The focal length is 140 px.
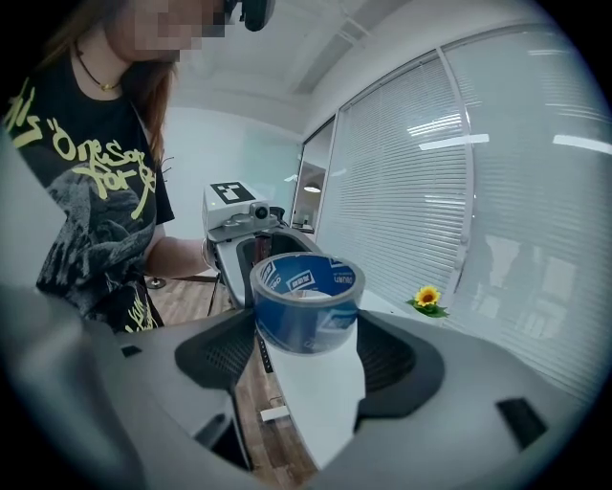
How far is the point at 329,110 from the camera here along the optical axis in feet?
4.355

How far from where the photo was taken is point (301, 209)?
2019mm

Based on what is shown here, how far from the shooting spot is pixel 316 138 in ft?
5.611

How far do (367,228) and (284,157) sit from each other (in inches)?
68.36

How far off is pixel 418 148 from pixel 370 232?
0.531 m

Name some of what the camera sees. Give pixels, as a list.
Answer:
- roll (307, 311)

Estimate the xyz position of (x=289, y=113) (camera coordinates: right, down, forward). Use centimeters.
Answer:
(-29.6, -203.3, 182.5)

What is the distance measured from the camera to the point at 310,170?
183.1cm

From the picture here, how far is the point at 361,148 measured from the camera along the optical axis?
3.010 ft

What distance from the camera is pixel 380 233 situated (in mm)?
760

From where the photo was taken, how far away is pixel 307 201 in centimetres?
190.9

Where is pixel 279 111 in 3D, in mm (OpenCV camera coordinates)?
(-437, -2018, 1759)

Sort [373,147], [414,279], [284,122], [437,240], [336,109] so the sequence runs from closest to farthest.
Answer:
[437,240], [414,279], [373,147], [336,109], [284,122]

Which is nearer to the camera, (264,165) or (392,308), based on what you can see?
(392,308)

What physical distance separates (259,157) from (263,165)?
12.1 centimetres

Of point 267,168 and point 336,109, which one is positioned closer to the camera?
point 336,109

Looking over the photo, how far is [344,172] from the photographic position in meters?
1.078

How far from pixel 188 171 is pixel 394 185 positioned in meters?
2.197
